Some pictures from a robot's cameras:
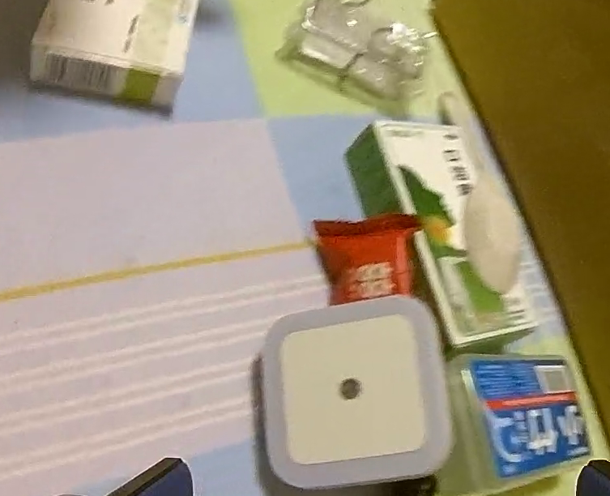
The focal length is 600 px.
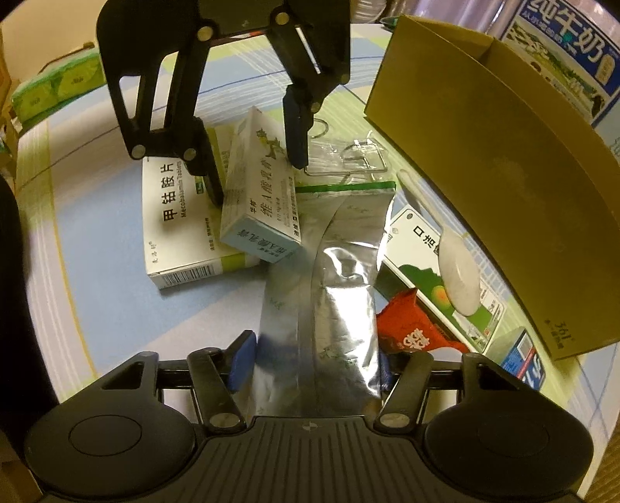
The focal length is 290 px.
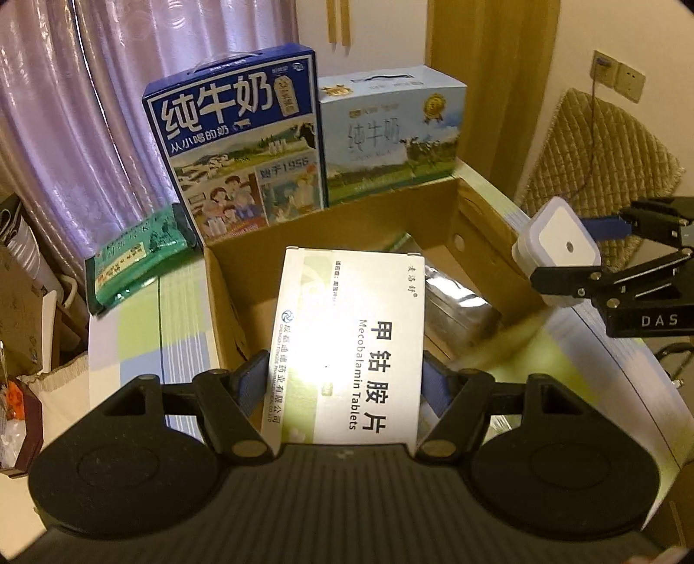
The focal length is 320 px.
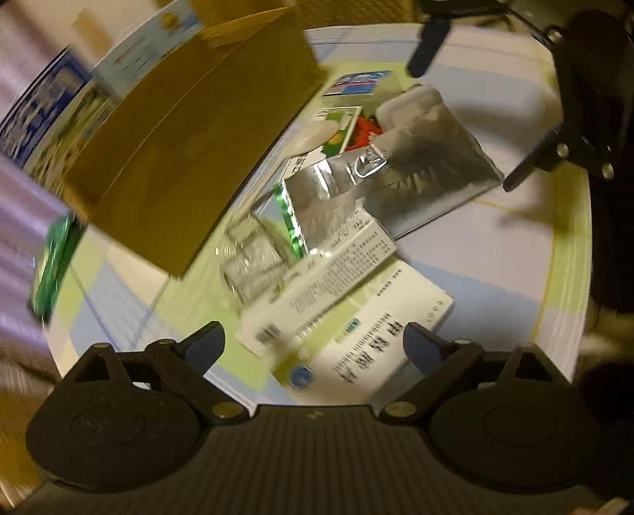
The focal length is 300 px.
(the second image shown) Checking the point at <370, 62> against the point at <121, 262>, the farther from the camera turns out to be the point at <370, 62>.
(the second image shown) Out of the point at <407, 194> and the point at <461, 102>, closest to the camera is the point at <461, 102>.
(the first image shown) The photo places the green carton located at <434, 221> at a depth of 0.25 m.
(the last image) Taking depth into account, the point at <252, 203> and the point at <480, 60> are 0.41 m apart.
